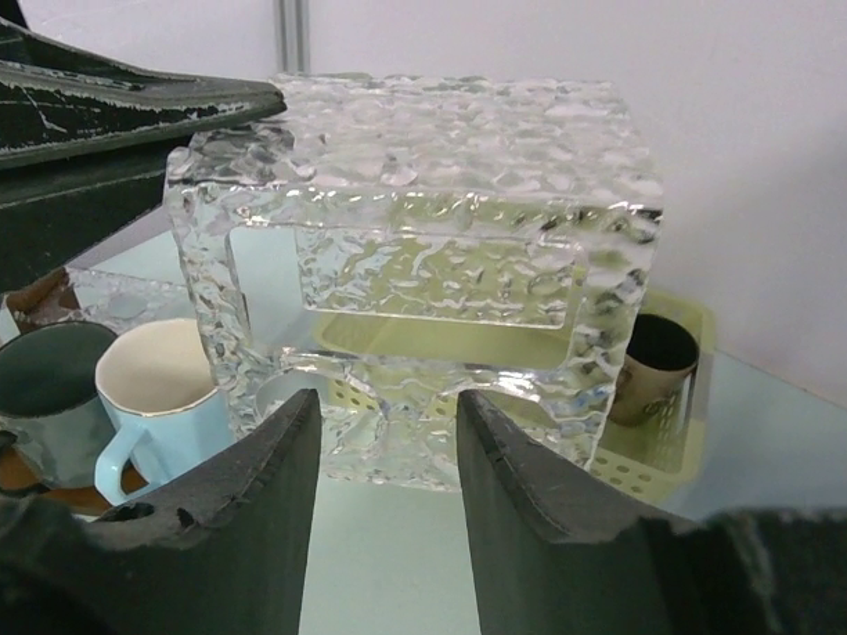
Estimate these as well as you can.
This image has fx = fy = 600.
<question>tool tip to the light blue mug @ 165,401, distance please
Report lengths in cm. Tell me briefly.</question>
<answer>It measures 25.5cm.</answer>
